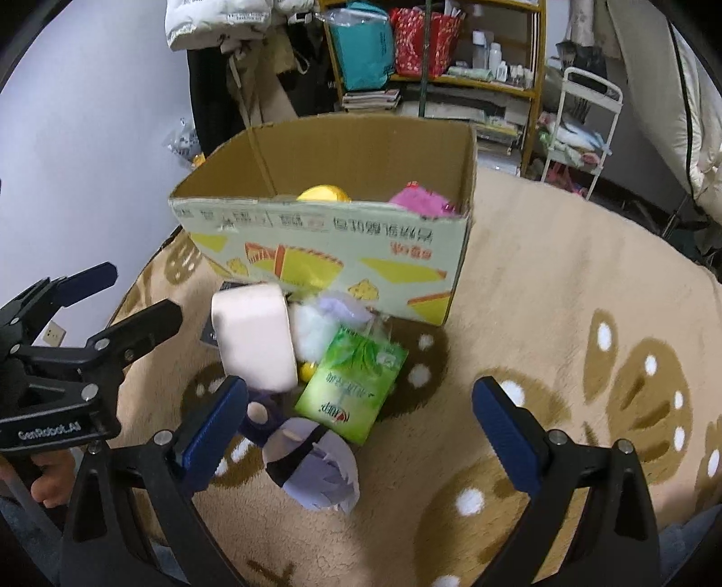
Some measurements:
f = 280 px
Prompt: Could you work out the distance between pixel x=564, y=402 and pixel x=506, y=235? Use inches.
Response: Around 7.1 inches.

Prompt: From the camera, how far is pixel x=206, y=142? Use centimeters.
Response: It's about 76.7 centimeters away.

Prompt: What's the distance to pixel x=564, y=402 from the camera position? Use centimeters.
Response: About 16.8 centimeters.

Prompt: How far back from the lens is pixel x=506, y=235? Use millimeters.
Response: 265 millimeters or so.

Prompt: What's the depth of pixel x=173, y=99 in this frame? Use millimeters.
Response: The camera is 679 millimeters from pixel x=173, y=99.

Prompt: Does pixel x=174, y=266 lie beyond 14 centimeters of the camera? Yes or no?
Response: Yes.

